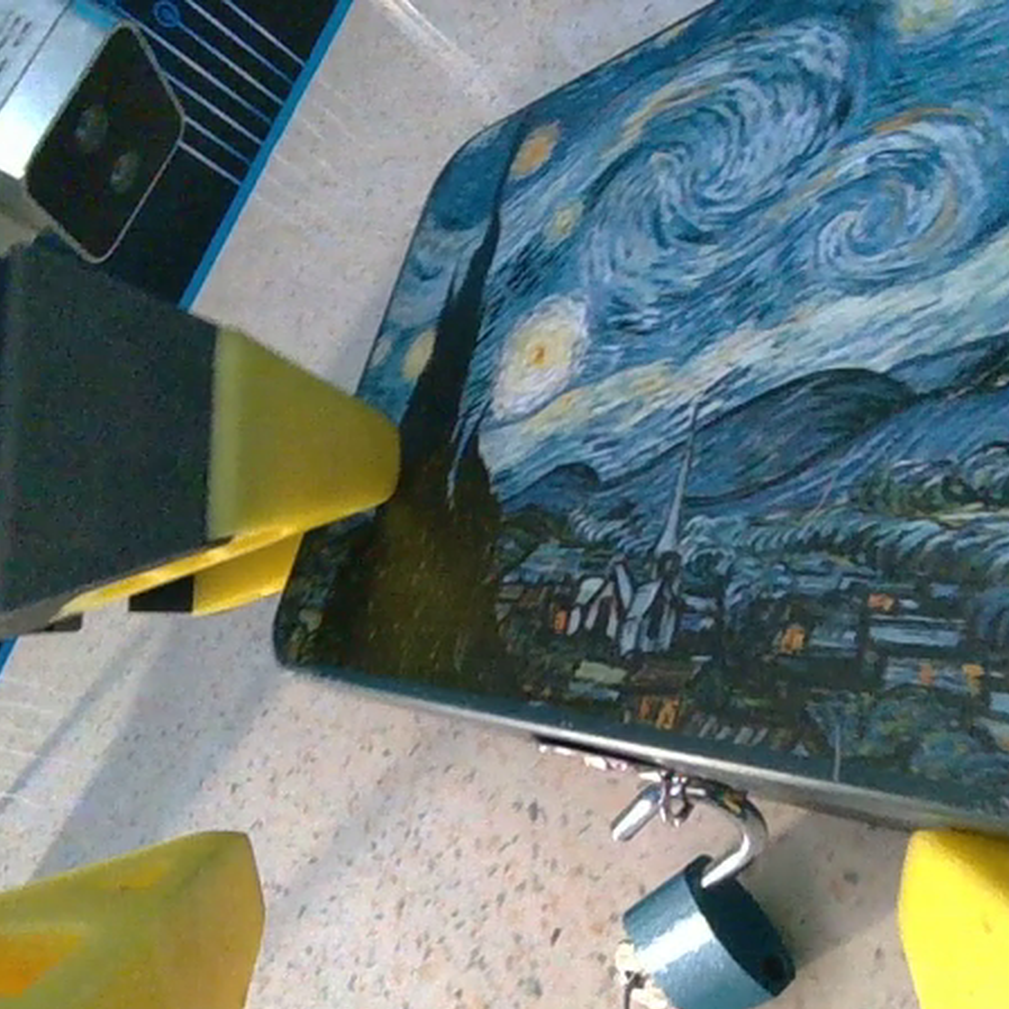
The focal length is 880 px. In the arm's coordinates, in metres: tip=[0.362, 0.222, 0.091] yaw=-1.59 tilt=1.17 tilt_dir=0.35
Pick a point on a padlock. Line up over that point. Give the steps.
Padlock: pixel (702, 947)
Spot straight below the gripper: (900, 956)
Error right in the image ≈ -0.025 m
Error up in the image ≈ 0.002 m
Image right, in the arm's axes = (cos(yaw), sin(yaw)) = (cos(-1.59), sin(-1.59)) = (-0.019, -1.000)
Image up, in the arm's axes = (-sin(yaw), cos(yaw)) = (1.000, -0.019)
Move = error right × image right + error up × image up = -0.025 × (-0.019, -1.000) + 0.002 × (1.000, -0.019) = (0.002, 0.025) m
Goal = tip + move = (0.362, 0.222) + (0.002, 0.025) = (0.364, 0.247) m
Length of the move = √(0.002² + 0.025²) = 0.025 m
Lined up before moving (within 0.02 m)? 0.025 ≥ 0.02, so no
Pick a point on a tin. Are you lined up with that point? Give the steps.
Tin: pixel (855, 450)
Spot straight below the gripper: (900, 956)
Error right in the image ≈ 0.037 m, after correcting for the viewing angle (in raw pixels, the point is left of the landing spot)
Error up in the image ≈ 0.041 m
Image right, in the arm's axes = (cos(yaw), sin(yaw)) = (cos(-1.59), sin(-1.59)) = (-0.019, -1.000)
Image up, in the arm's axes = (-sin(yaw), cos(yaw)) = (1.000, -0.019)
Move = error right × image right + error up × image up = 0.037 × (-0.019, -1.000) + 0.041 × (1.000, -0.019) = (0.040, -0.038) m
Goal = tip + move = (0.362, 0.222) + (0.040, -0.038) = (0.402, 0.184) m
Length of the move = √(0.040² + (-0.038)²) = 0.055 m
Lined up (within 0.02 m)? 0.055 ≥ 0.02, so no
